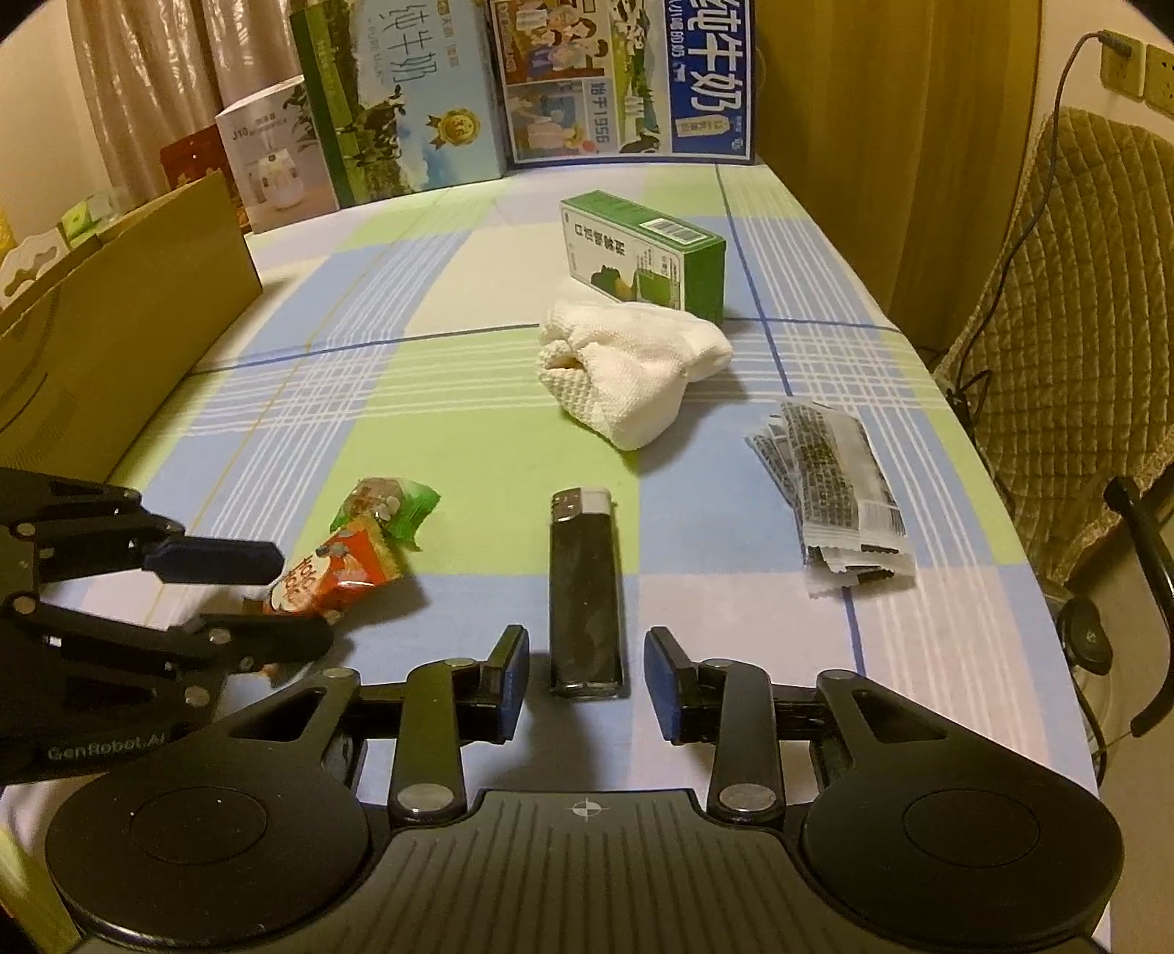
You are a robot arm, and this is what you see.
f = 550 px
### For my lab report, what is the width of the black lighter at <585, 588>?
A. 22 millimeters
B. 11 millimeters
A

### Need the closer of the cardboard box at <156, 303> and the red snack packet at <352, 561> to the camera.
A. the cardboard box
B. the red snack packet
B

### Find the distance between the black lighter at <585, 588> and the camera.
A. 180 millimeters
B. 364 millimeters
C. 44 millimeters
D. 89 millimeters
A

